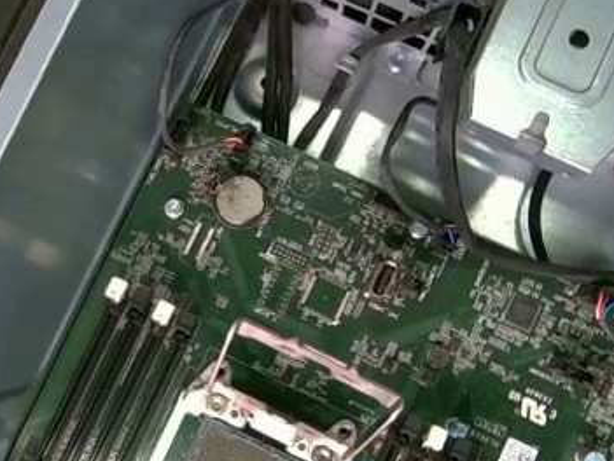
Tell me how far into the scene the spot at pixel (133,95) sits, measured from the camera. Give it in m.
The spot at pixel (133,95) is at a depth of 0.223 m.

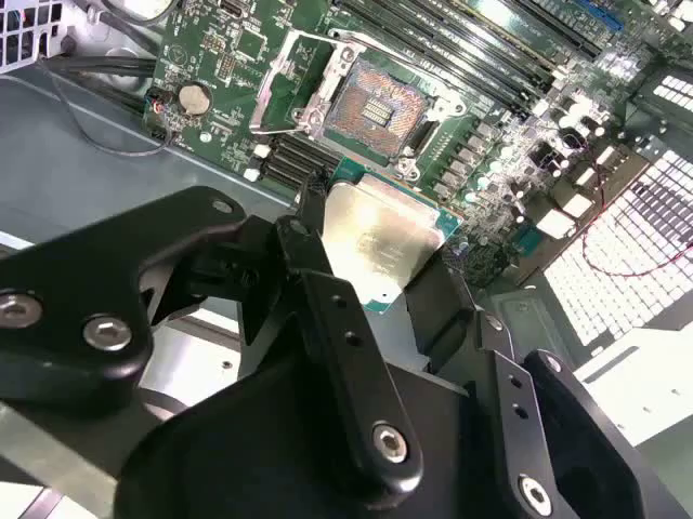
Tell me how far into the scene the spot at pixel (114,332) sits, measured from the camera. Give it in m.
The spot at pixel (114,332) is at a depth of 0.063 m.

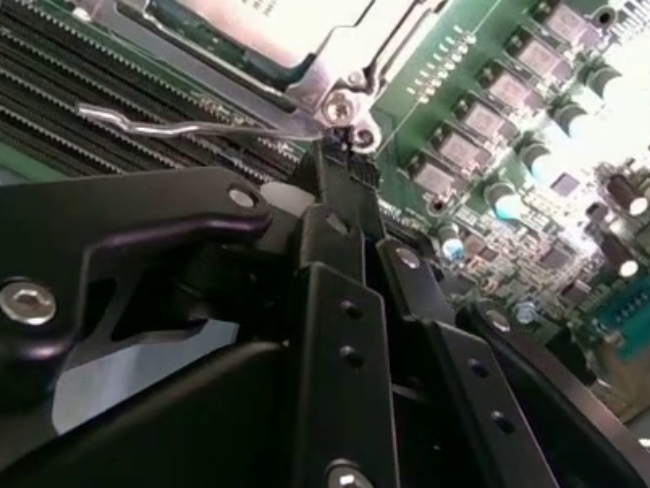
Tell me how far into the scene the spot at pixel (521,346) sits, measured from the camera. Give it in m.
The spot at pixel (521,346) is at a depth of 0.116 m.

